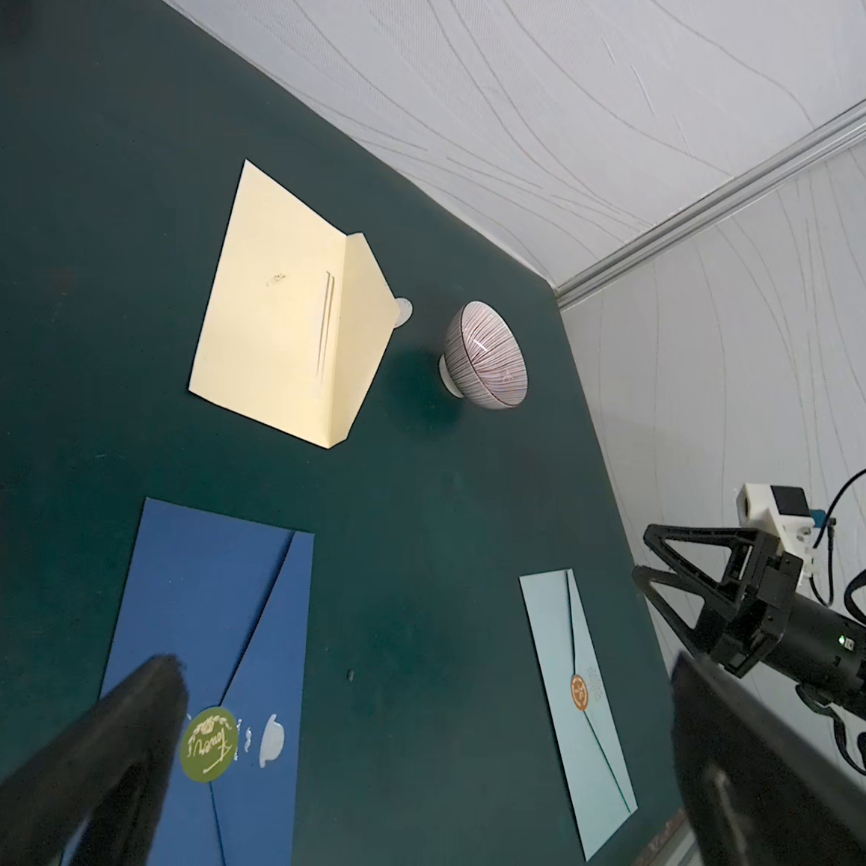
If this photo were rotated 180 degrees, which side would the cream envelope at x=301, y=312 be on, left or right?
right
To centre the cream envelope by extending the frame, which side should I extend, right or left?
left
